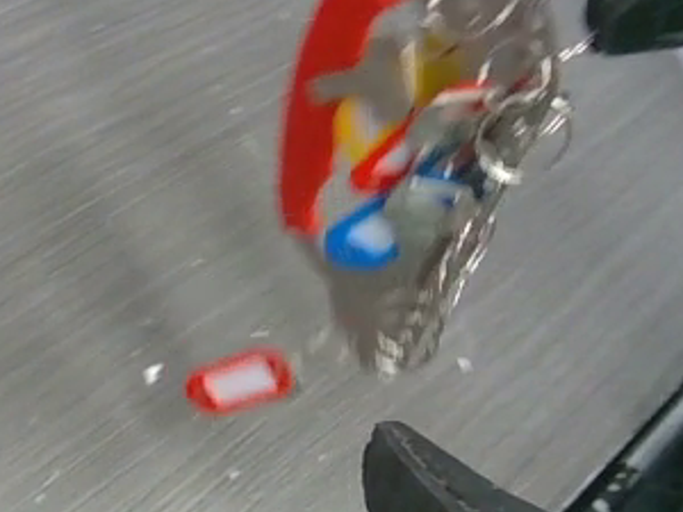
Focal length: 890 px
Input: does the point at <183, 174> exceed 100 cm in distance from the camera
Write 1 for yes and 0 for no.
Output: 0
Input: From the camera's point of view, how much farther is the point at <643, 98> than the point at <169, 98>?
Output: Approx. 19.9 cm
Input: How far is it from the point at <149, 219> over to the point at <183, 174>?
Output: Approx. 3.6 cm
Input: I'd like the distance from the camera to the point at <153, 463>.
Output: Approx. 40.6 cm
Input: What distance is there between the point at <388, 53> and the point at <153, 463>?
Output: Approx. 23.5 cm
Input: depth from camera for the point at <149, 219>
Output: Approx. 46.1 cm
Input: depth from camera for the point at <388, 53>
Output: Approx. 25.8 cm
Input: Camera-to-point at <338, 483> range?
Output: Approx. 44.8 cm
